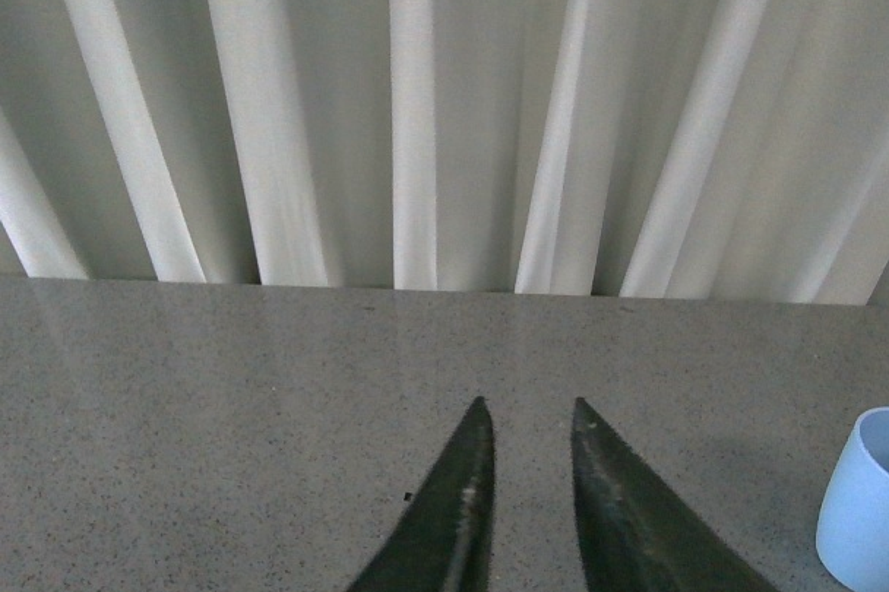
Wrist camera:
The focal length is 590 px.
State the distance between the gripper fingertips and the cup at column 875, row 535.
approximately 13.5 inches
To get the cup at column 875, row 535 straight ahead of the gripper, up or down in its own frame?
down
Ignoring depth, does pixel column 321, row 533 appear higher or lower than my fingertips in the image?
lower
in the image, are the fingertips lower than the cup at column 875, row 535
no
